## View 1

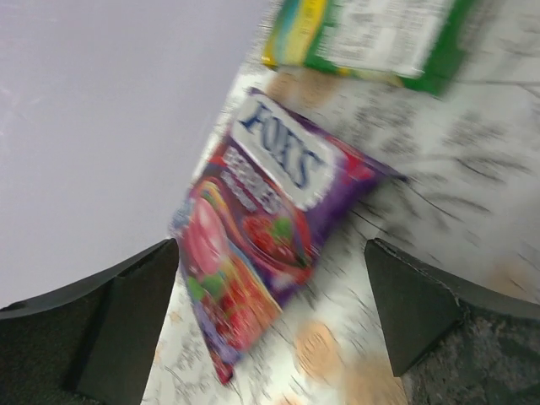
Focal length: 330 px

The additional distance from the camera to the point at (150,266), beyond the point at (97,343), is 3.5 cm.
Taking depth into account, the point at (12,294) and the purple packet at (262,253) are 30.4 cm apart.
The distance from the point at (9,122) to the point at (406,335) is 32.5 cm.
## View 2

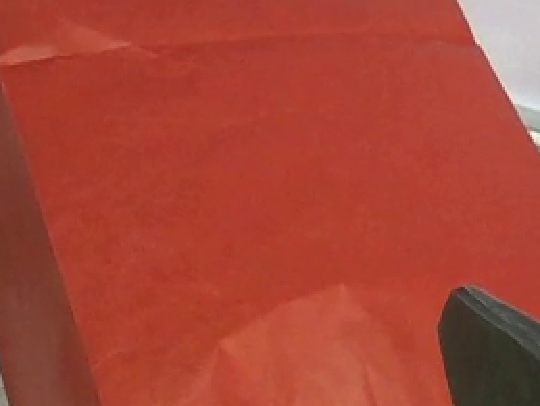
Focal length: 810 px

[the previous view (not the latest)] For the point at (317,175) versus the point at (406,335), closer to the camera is the point at (406,335).
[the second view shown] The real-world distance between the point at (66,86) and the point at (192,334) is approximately 12.3 cm.
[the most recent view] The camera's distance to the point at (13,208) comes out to 34.9 cm.
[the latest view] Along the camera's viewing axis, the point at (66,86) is 35.3 cm out.
